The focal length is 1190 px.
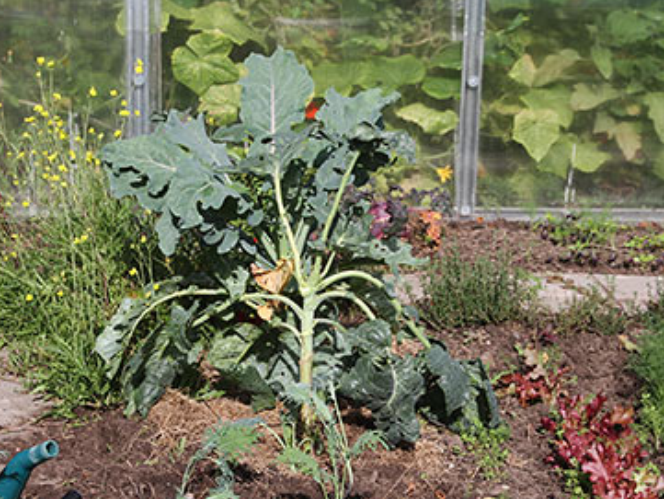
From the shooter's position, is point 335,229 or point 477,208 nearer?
point 335,229

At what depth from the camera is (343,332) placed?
4273 millimetres

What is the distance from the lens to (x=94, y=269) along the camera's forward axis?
516 cm

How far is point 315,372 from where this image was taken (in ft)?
14.0

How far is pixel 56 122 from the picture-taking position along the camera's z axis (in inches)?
225

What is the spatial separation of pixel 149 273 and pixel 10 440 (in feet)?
3.43

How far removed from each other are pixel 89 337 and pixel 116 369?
24 cm

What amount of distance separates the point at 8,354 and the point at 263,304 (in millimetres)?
1528

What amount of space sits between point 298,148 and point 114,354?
1065 mm

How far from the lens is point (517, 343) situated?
537 centimetres

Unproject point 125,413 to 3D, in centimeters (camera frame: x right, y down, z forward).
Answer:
(-79, 63, 453)

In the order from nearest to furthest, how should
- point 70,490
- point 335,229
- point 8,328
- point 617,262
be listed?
point 70,490 < point 335,229 < point 8,328 < point 617,262

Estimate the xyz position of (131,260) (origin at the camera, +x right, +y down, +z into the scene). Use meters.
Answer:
(-0.89, 0.05, 5.26)

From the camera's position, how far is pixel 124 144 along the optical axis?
4487mm

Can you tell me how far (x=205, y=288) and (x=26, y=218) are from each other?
1.61 m

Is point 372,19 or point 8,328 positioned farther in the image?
point 372,19

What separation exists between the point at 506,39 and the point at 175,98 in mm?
2207

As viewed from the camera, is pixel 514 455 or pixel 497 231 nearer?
pixel 514 455

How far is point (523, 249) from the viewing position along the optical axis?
7166 millimetres

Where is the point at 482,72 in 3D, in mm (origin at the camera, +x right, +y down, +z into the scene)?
(994, -1164, 7915)

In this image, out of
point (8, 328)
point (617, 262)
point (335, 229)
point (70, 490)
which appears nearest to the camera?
point (70, 490)

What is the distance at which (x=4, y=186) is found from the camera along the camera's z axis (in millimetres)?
6343

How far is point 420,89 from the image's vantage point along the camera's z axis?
7935 mm
